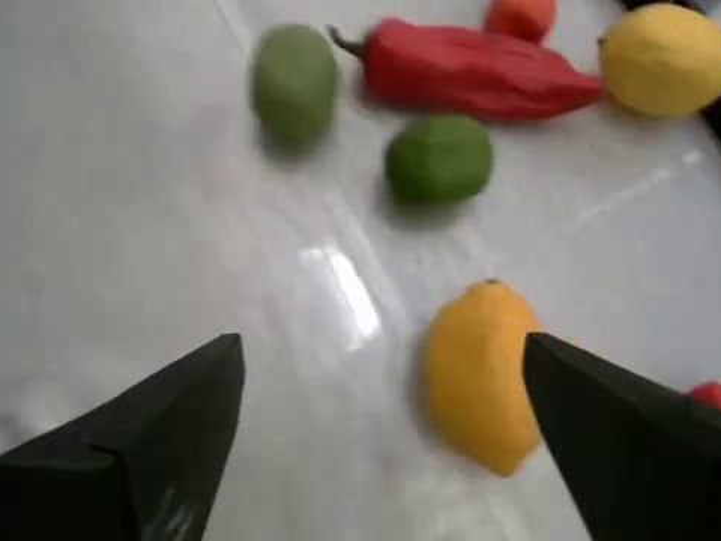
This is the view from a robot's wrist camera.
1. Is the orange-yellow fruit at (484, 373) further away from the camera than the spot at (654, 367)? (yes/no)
no
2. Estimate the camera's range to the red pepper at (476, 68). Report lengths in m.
0.254 m
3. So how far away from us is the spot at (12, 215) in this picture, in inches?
9.3 in
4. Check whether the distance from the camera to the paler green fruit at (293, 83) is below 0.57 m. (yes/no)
yes
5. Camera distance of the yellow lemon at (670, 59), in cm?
25.7 cm
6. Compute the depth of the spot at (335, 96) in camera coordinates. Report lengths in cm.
24.9 cm
